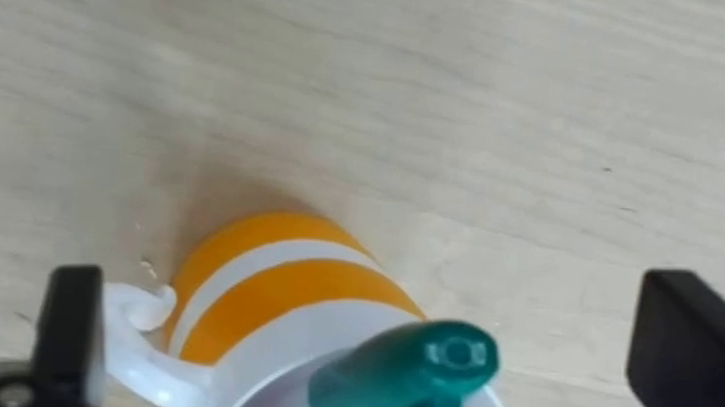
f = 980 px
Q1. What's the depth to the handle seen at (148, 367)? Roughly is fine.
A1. I'd say 0.22 m.

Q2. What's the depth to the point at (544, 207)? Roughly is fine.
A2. I'd say 0.30 m.

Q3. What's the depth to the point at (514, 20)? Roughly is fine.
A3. I'd say 0.28 m.

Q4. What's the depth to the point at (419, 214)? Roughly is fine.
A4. I'd say 0.29 m.

